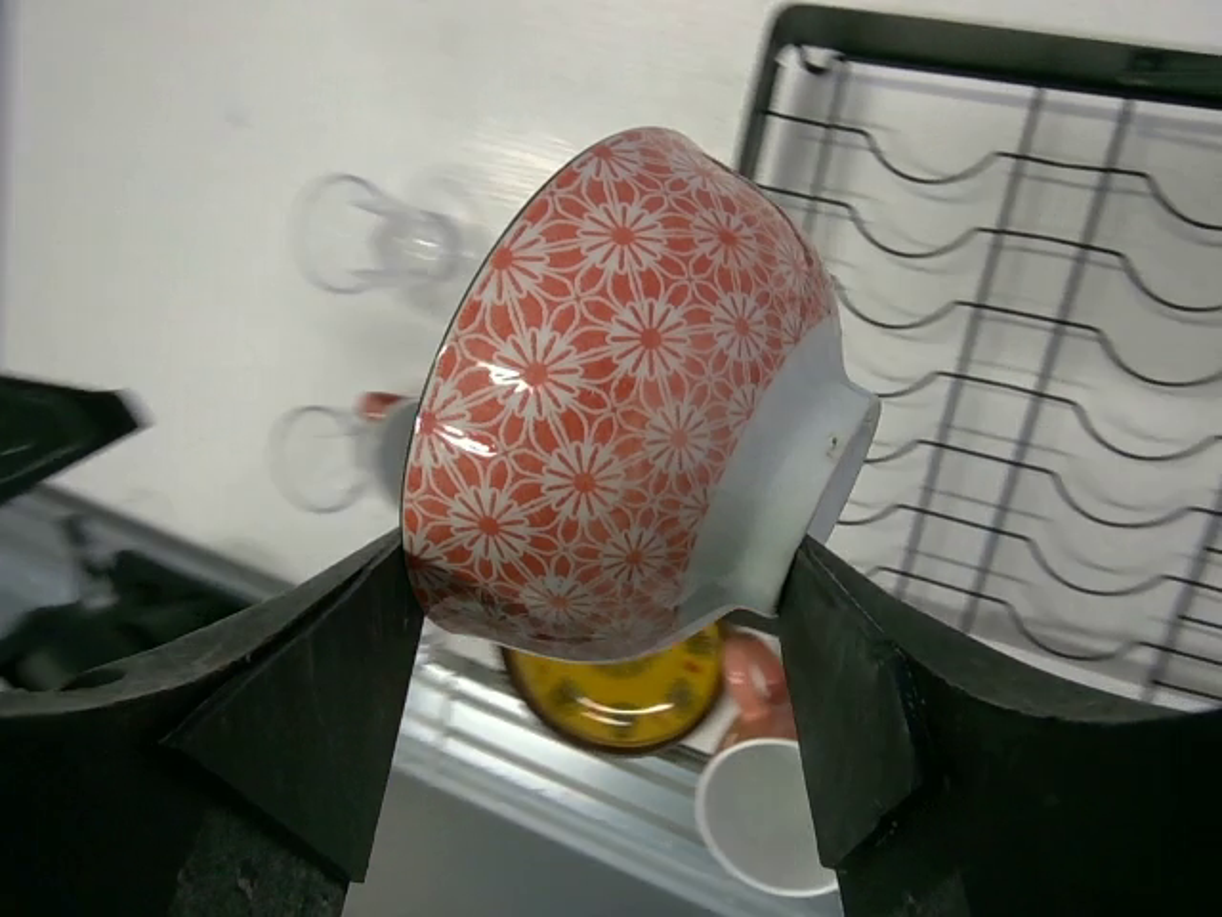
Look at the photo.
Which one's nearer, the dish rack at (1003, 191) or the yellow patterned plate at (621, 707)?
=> the dish rack
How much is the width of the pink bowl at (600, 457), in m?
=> 0.064 m
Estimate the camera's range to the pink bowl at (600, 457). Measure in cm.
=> 10.5 cm
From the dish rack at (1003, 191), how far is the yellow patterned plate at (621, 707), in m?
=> 0.361 m
